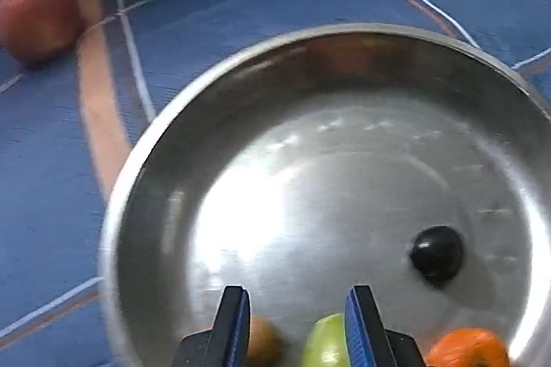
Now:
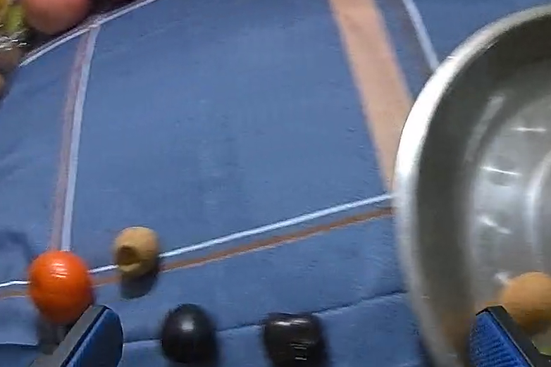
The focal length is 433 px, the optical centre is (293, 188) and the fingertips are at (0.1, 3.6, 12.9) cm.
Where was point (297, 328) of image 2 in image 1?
out of view
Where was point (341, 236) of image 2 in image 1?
[93, 306]
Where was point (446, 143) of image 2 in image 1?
[149, 214]
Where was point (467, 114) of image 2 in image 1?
[170, 181]
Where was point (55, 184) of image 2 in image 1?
out of view
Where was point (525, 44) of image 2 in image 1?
[227, 95]
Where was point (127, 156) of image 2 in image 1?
out of view
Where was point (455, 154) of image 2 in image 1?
[160, 223]
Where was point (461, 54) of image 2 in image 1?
[157, 128]
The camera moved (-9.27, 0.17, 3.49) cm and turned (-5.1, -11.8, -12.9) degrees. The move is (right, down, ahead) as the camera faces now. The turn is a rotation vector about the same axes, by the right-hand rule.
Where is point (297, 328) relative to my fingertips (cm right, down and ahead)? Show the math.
Same point in image 1: out of view, so can't triangulate
Depth by eye ≈ 16.6 cm
Right of the camera ≈ 0.2 cm
Down from the camera ≈ 5.6 cm
From the fingertips = (right, down, depth) − fingertips = (0.2, 5.6, 16.6) − (0.1, 3.6, 12.9) = (0.1, 2.0, 3.7) cm
Is that point where the fingertips would close? no
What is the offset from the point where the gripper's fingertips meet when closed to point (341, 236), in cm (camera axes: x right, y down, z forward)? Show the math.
Same point in image 1: (93, 306)
Lens distortion: too large to triangulate
Depth by eye ≈ 19.5 cm
Right of the camera = (x − centre x) × depth ÷ focal length = (341 − 293) × 19.5 ÷ 433 = 2.2 cm
Down from the camera = (y − centre y) × depth ÷ focal length = (236 − 188) × 19.5 ÷ 433 = 2.2 cm
From the fingertips = (right, down, depth) − fingertips = (2.2, 2.2, 19.5) − (0.1, 3.6, 12.9) = (2.1, -1.4, 6.6) cm
Is that point where the fingertips would close? no
